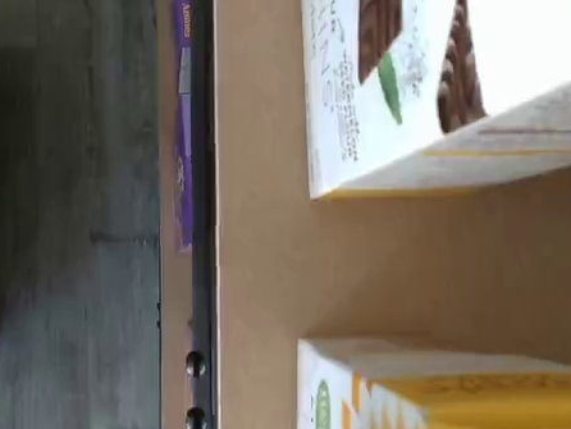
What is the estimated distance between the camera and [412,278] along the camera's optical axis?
9.86 inches

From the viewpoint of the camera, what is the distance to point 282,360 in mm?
241

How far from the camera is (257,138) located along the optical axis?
246 mm

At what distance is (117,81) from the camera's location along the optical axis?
961 mm

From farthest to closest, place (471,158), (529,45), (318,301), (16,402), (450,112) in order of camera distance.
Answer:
1. (16,402)
2. (318,301)
3. (471,158)
4. (450,112)
5. (529,45)

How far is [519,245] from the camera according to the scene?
258mm

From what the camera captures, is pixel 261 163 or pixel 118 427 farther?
pixel 118 427

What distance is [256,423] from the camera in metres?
0.238

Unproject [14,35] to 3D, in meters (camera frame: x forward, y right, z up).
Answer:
(0.942, -0.334, 0.221)

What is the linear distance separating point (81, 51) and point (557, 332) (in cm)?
81.5

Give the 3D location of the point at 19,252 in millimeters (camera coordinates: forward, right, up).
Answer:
(921, -319, -46)

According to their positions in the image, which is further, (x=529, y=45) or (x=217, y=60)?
(x=217, y=60)

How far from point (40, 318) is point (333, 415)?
80.1 centimetres

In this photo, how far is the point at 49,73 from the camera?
946mm

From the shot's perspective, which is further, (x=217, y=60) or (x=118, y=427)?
(x=118, y=427)

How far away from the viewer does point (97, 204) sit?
37.14 inches

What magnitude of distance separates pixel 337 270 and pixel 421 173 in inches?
2.53

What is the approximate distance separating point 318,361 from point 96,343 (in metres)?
0.772

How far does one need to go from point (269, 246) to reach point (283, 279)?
1.1cm

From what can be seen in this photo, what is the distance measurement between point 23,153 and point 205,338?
72.5cm

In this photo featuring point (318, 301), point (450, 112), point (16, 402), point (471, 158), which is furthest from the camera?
point (16, 402)

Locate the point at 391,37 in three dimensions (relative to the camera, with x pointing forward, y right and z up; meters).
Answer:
(0.158, 0.022, 0.036)

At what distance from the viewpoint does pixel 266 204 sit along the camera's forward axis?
0.803 feet
